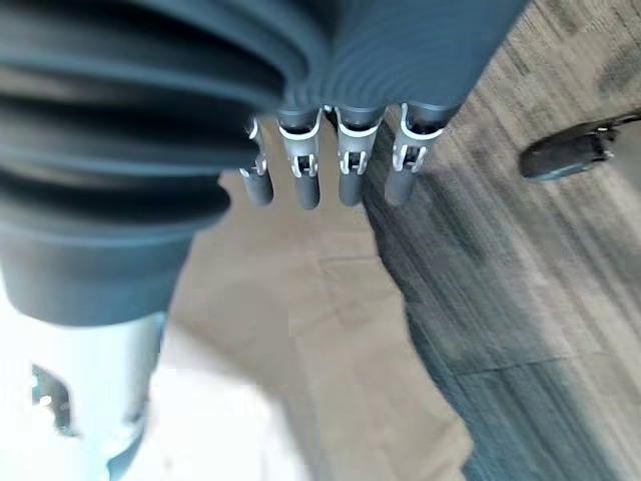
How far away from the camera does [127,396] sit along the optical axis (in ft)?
0.277

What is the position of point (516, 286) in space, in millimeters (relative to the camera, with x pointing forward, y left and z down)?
(586, -387, 58)

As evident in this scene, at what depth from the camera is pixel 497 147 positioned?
547 mm

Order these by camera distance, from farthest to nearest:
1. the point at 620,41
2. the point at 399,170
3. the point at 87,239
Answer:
the point at 620,41, the point at 399,170, the point at 87,239

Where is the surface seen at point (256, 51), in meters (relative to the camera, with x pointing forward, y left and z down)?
(0.049, 0.008, -0.031)

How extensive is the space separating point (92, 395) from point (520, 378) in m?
0.751

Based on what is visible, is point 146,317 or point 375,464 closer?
point 146,317

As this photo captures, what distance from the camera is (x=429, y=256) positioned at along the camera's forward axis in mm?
665

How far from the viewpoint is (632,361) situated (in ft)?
1.670

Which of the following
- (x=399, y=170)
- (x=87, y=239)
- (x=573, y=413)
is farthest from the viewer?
(x=573, y=413)

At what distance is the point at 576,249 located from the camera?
521 mm

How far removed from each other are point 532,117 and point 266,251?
18.66 inches

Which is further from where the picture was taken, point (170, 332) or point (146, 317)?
point (170, 332)

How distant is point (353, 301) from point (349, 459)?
19.7 centimetres

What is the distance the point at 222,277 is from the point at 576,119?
0.569 m

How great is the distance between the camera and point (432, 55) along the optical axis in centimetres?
6.6

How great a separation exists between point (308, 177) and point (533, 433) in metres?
0.773

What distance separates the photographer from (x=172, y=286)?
80mm

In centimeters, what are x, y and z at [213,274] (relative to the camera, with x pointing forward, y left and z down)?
(38.9, 11.4, 2.4)

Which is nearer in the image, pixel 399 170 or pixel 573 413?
pixel 399 170

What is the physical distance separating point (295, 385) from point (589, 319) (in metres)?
0.514

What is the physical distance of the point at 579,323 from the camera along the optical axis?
54.2cm

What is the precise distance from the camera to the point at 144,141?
0.147ft
